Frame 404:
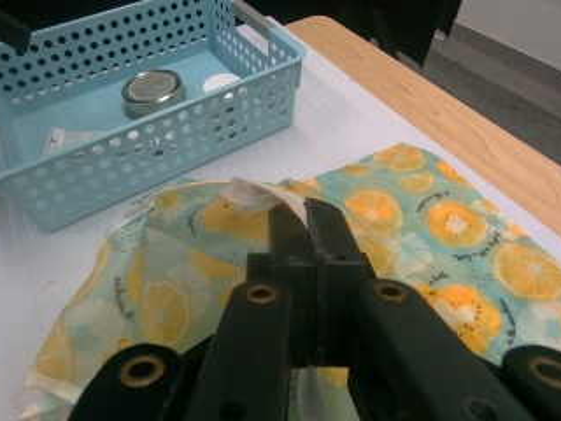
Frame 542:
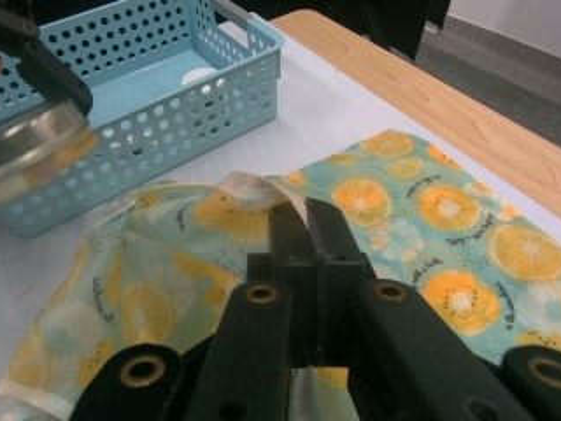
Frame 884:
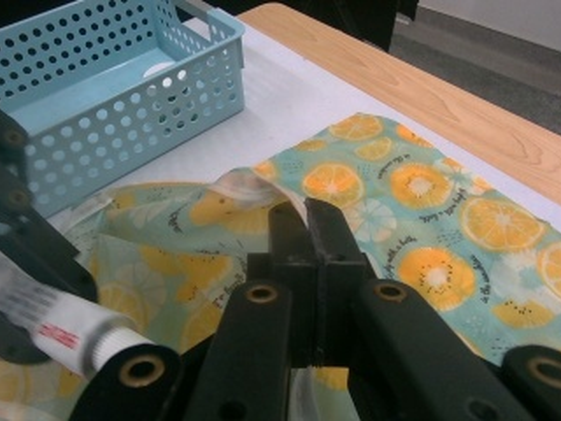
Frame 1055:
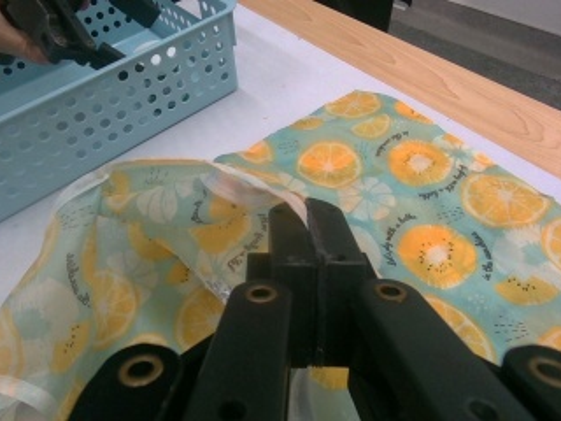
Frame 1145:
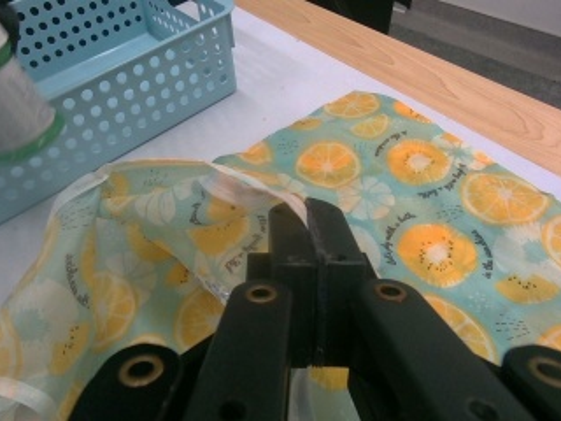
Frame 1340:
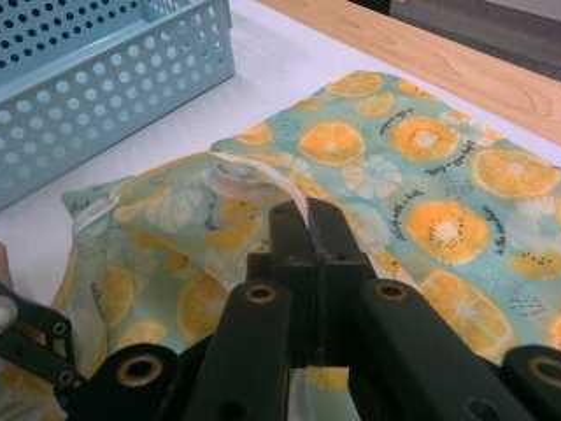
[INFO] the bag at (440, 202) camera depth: 255 mm
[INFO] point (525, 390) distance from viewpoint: 54 mm
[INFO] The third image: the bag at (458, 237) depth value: 276 mm
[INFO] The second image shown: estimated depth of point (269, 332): 61 mm
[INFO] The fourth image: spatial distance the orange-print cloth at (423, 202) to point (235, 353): 249 mm
